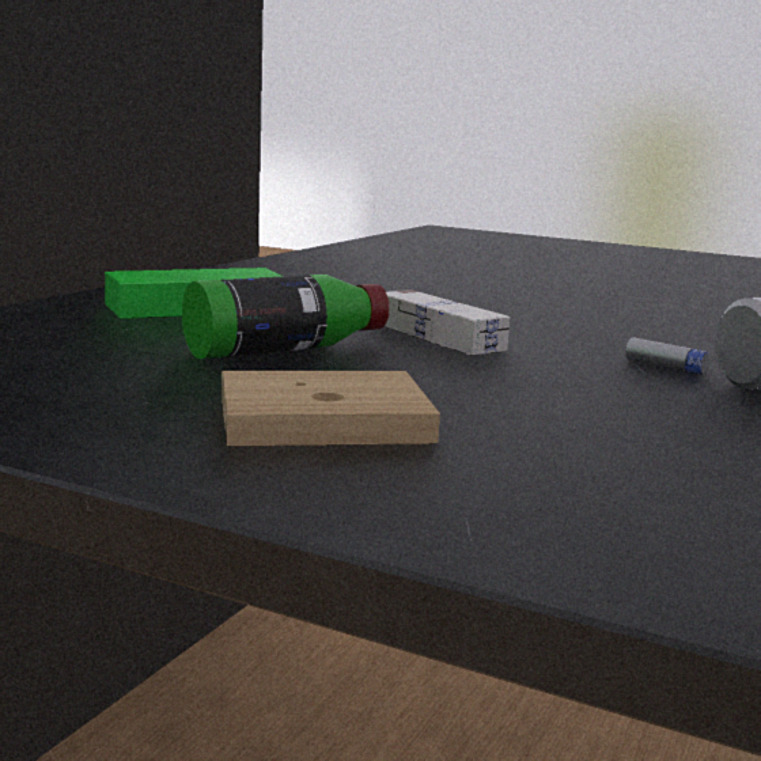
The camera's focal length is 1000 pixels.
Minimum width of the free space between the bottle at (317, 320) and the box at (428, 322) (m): 0.030
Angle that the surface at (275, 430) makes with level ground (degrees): 90
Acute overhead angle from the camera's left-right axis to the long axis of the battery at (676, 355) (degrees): 40
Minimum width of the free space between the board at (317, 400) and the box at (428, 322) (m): 0.113
